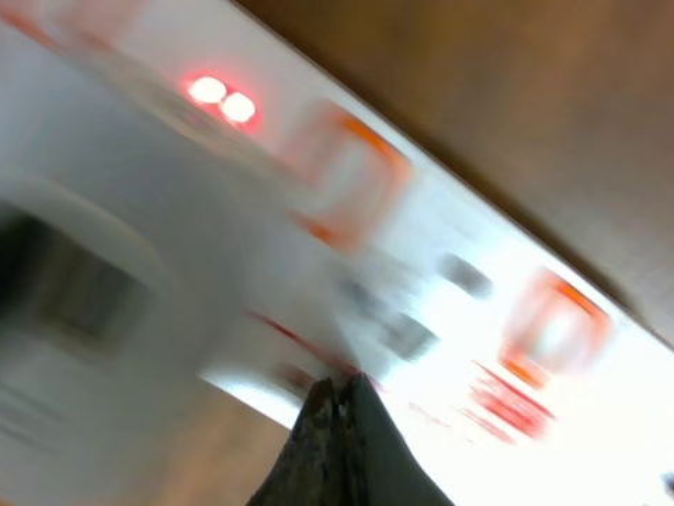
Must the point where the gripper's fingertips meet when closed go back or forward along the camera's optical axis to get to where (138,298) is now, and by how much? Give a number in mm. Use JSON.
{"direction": "forward", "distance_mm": 21}

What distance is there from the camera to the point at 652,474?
12.1cm

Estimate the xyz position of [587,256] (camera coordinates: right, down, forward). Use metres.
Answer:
(0.062, 0.001, 0.114)

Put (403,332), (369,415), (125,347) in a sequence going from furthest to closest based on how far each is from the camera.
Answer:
(125,347), (403,332), (369,415)

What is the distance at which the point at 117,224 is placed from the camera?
4.21 inches

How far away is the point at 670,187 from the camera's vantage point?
0.107m

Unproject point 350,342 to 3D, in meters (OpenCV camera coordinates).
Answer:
(0.003, 0.020, 0.104)

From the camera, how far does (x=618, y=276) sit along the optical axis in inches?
4.55

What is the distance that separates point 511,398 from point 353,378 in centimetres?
3.8

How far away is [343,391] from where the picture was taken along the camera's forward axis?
0.105 meters

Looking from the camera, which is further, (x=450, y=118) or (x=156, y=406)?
(x=156, y=406)

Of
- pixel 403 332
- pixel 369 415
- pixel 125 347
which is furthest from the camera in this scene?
pixel 125 347

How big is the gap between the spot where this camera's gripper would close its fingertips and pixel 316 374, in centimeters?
1.4

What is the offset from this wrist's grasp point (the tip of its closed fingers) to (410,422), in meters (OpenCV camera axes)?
(0.020, 0.005, 0.013)

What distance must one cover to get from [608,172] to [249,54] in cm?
8.5

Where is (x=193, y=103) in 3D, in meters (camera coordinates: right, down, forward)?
(-0.031, -0.032, 0.095)

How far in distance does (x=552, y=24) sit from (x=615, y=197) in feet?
0.139

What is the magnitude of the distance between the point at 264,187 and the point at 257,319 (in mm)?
33

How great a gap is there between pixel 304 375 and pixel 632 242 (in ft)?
0.283

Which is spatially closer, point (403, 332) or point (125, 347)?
point (403, 332)

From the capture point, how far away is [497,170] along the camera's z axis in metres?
0.107

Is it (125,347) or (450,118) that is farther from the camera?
(125,347)

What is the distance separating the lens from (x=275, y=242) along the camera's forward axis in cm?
10.6

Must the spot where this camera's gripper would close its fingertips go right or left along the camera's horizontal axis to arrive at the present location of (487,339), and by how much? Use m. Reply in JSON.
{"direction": "right", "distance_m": 0.036}

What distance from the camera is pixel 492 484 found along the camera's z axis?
0.374 feet

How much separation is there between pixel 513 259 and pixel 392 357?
0.112 ft

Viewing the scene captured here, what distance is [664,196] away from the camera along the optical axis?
10.8 cm
